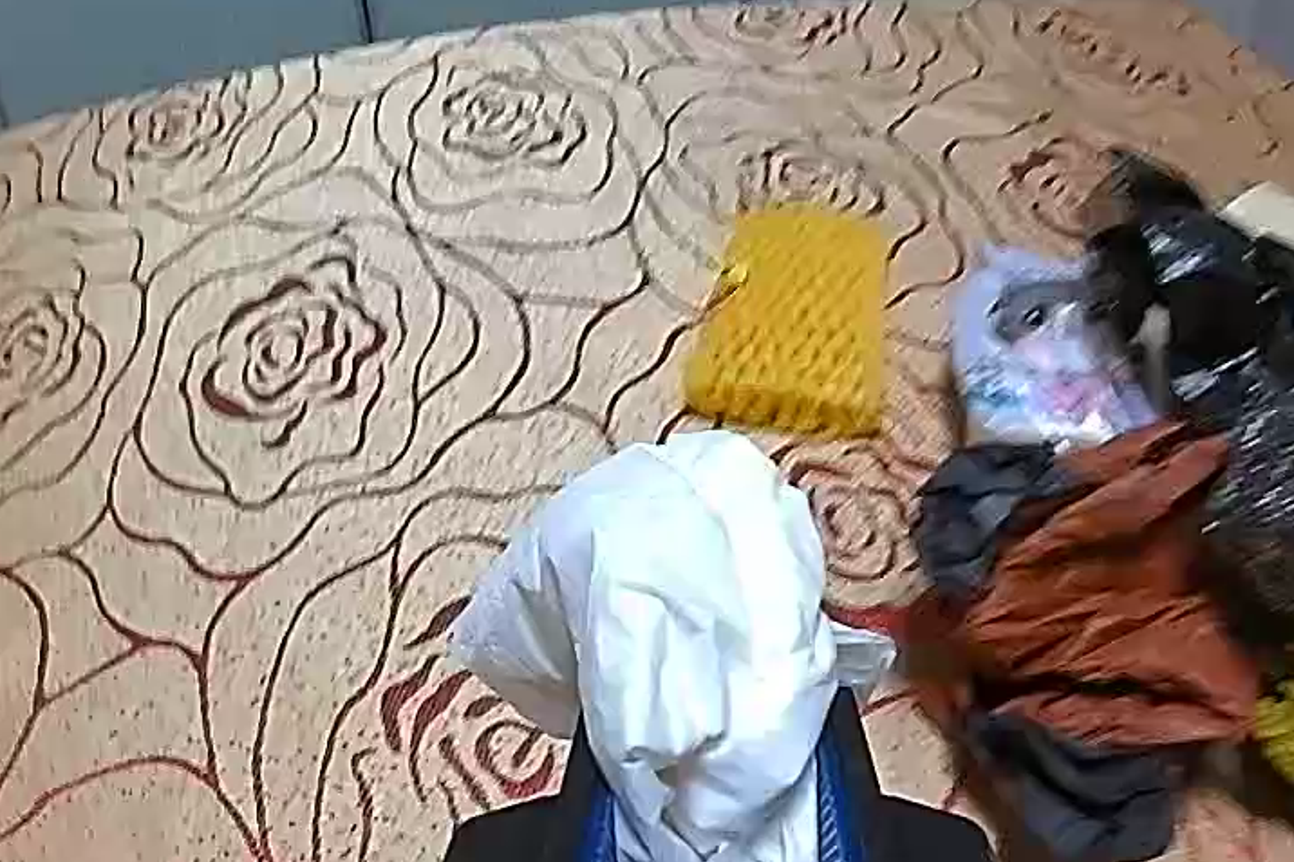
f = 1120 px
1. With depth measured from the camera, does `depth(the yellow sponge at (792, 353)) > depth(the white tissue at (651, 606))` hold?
Yes.
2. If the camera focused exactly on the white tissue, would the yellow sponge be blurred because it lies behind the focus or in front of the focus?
Behind the focus.
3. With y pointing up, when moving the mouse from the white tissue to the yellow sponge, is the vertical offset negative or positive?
Positive.
